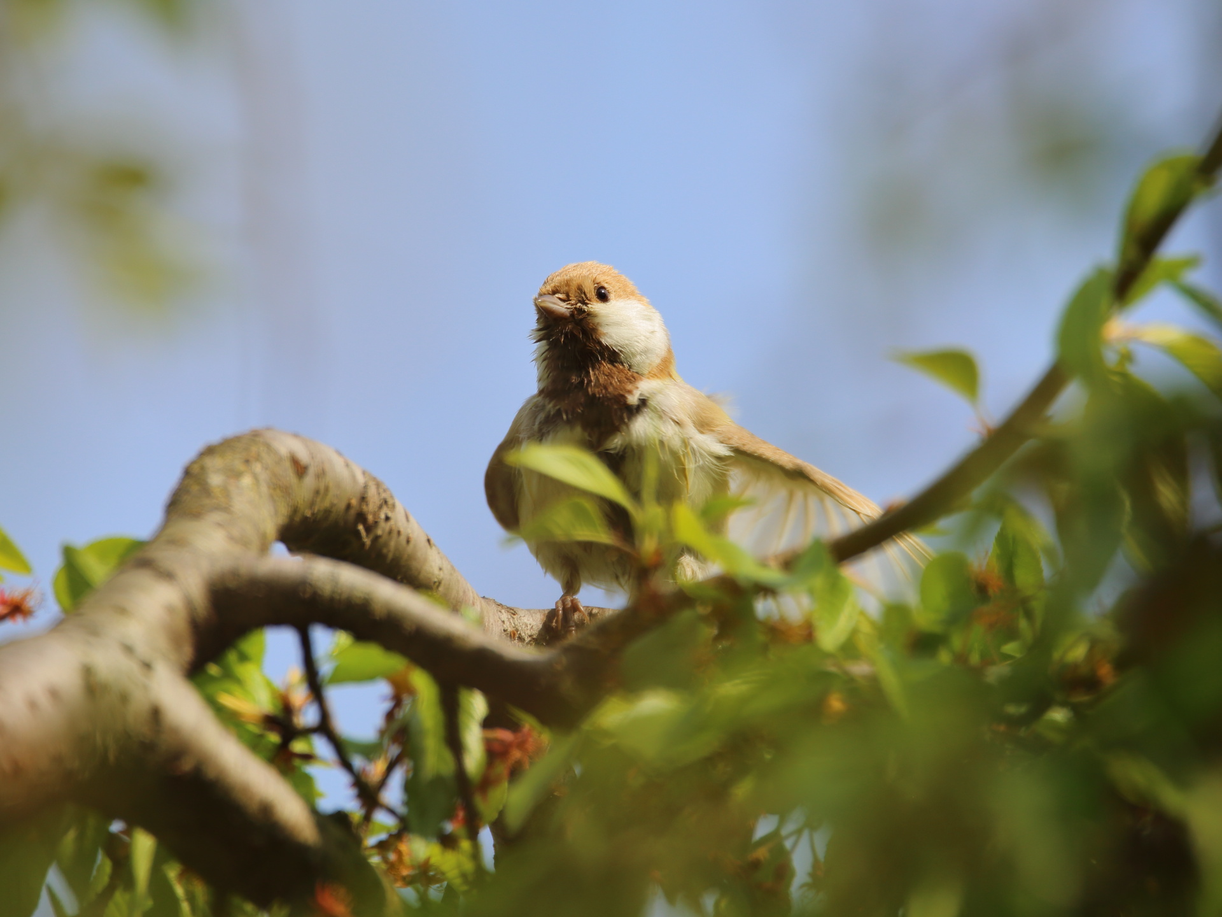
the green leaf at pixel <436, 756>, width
Looks like 1.6 centimeters.
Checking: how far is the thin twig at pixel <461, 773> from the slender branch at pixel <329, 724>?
Roughly 3.5 centimeters in a straight line.
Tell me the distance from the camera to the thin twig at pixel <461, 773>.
27.4 centimeters, roughly.
